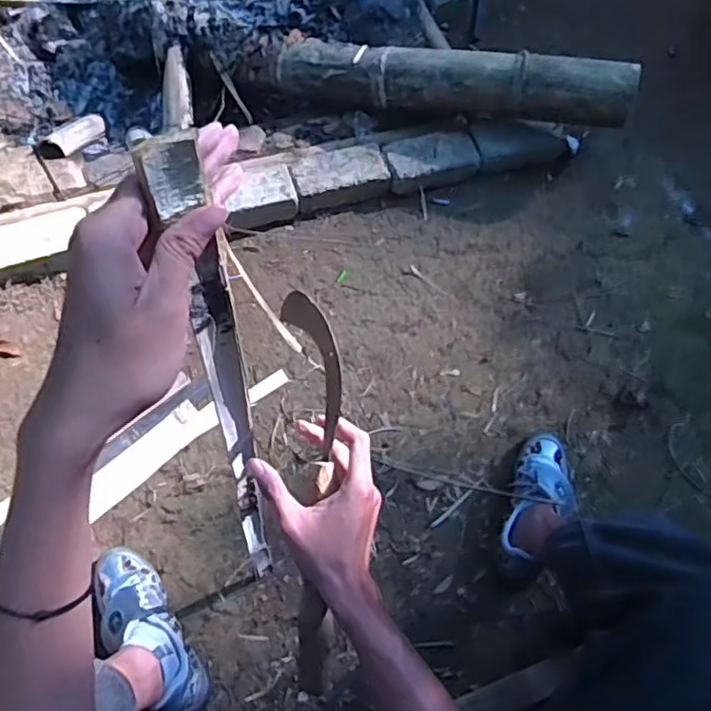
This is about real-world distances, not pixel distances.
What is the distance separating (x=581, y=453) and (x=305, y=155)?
83.8cm

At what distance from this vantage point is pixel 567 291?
130.2 centimetres

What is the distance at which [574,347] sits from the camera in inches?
48.92

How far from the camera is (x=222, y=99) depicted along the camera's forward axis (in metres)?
1.418

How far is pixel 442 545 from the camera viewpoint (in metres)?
1.034

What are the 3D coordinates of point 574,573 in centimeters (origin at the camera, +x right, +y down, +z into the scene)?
(26.9, 26.8, 76.9)

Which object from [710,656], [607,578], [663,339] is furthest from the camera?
[663,339]

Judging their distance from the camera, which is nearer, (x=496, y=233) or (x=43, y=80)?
(x=496, y=233)

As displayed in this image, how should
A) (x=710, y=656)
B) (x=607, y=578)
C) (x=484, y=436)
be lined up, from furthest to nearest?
(x=484, y=436) → (x=607, y=578) → (x=710, y=656)

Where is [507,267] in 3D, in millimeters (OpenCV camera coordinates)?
(321, -186, 1329)

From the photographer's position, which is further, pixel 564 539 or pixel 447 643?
pixel 447 643

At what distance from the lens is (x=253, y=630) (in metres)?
0.968

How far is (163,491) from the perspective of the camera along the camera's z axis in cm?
108.4

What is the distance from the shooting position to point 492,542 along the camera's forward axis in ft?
3.392

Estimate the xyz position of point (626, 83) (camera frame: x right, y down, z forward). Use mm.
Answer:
(539, -540, 1244)

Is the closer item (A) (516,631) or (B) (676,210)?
(A) (516,631)

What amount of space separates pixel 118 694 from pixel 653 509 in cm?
88.1

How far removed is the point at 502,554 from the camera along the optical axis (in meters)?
1.013

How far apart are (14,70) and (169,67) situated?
40.6 centimetres

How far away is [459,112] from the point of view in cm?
138.7

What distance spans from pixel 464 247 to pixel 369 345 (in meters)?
0.307

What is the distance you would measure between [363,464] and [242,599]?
588 mm

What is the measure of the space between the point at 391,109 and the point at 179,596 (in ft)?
3.479
